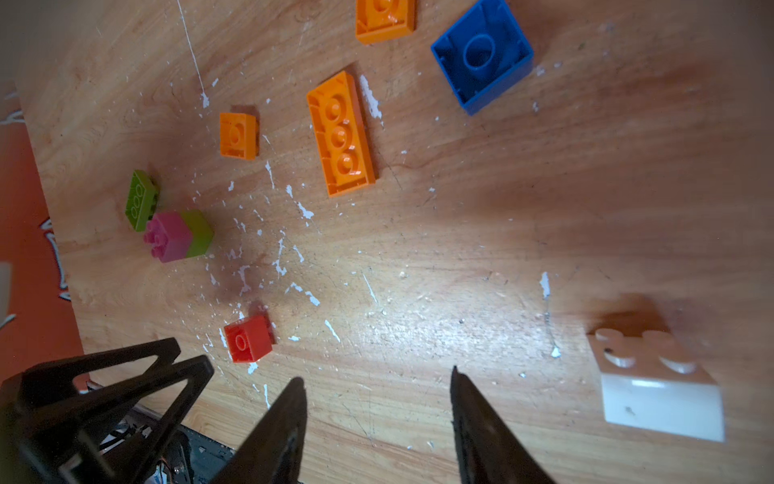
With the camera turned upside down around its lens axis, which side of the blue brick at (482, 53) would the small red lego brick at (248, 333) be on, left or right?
right
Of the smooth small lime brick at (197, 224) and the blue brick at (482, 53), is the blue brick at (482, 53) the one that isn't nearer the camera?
no
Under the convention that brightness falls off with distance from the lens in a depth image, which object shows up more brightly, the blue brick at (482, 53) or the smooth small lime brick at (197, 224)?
the blue brick
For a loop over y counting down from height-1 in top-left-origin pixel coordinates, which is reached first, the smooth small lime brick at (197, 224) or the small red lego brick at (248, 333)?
the small red lego brick
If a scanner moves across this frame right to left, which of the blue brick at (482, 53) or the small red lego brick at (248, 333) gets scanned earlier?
the blue brick
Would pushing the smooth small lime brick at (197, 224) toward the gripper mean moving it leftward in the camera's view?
no
